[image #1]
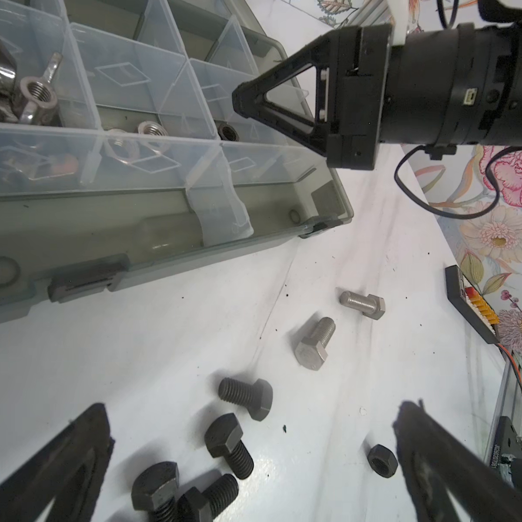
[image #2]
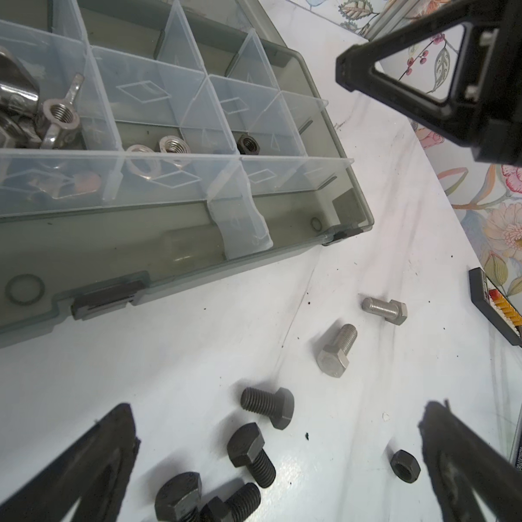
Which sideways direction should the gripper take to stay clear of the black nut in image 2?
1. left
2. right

1

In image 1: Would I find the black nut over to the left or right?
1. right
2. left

1

